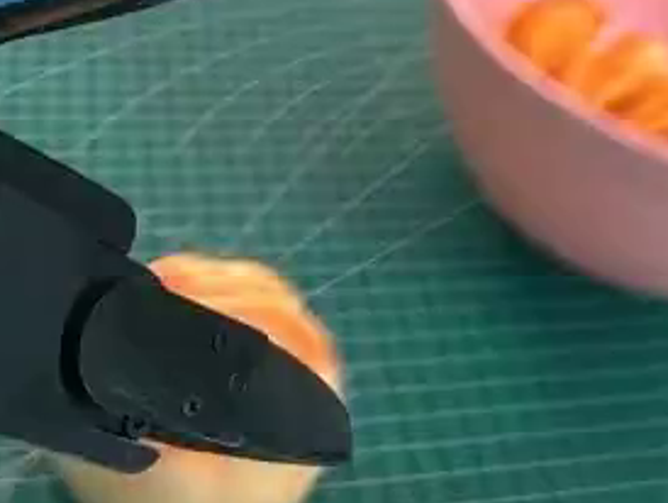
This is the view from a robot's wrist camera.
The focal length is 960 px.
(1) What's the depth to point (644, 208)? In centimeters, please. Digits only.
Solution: 23.7
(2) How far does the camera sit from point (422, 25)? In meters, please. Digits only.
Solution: 0.414
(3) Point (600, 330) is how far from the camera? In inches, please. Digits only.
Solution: 12.4
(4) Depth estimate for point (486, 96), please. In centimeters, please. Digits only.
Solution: 25.2
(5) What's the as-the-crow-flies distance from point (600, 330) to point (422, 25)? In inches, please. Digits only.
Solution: 6.5
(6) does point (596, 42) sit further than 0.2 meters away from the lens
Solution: Yes.
